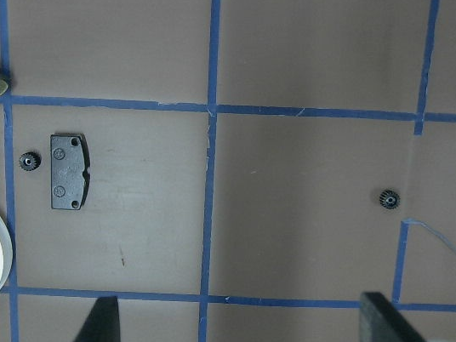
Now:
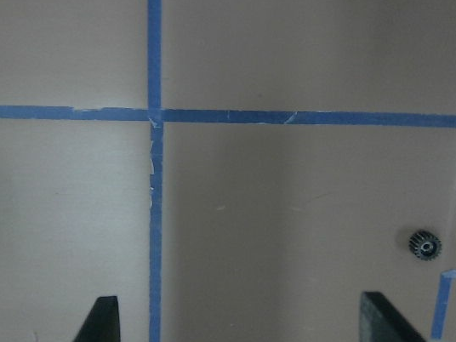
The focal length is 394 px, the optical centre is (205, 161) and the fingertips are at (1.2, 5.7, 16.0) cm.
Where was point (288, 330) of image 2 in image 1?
[298, 260]
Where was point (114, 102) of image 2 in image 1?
[185, 99]
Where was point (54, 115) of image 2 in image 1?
[145, 107]
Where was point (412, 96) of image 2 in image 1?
[379, 100]
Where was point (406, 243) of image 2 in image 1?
[377, 198]
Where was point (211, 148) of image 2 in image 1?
[248, 131]
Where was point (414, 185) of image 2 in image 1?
[382, 159]
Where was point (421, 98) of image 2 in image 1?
[385, 101]
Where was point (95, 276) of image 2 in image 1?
[166, 219]
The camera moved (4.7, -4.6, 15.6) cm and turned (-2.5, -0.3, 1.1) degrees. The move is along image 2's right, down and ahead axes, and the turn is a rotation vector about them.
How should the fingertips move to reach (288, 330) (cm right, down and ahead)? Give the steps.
In image 1: (298, 260)
Lens distortion: small
With the camera's turn undone = (298, 260) rotated by (2.5, 0.3, -1.1) degrees = (301, 240)
Parallax in y = 240 - 330 = -90 px
Pixels from centre = 240 - 161 = 79 px
Depth = (focal length · move down - pixels from centre · move ahead) / parallax = (394 · (-4.6) - 79 · 15.6) / (-90) = (-1812.4 - 1232.4) / (-90) = -3044.8 / (-90) = 33.8 cm
Right of the camera = (x - centre x) · depth / focal length = (288 - 205) · 33.8 / 394 = 7.1 cm
Down from the camera = (y - centre y) · depth / focal length = (330 - 161) · 33.8 / 394 = 14.5 cm
Offset = (right, down, depth) - fingertips = (7.1, 14.5, 33.8) - (1.2, 5.7, 16.0) = (5.9, 8.8, 17.8) cm
Between the fingers? no
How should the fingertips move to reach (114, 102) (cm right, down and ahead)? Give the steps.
In image 1: (185, 99)
Lens distortion: small
With the camera's turn undone = (185, 99) rotated by (2.5, 0.3, -1.1) degrees = (186, 82)
Parallax in x = 186 - 114 = 72 px
Pixels from centre = 186 - 205 = -19 px
Depth = (focal length · move right - pixels from centre · move ahead) / parallax = (394 · 4.7 - (-19) · 15.6) / 72 = (1851.8 - (-296.4)) / 72 = 2148.2 / 72 = 29.8 cm
Right of the camera = (x - centre x) · depth / focal length = (114 - 205) · 29.8 / 394 = -6.9 cm
Down from the camera = (y - centre y) · depth / focal length = (102 - 161) · 29.8 / 394 = -4.5 cm
Offset = (right, down, depth) - fingertips = (-6.9, -4.5, 29.8) - (1.2, 5.7, 16.0) = (-8.1, -10.2, 13.8) cm
Between the fingers? no
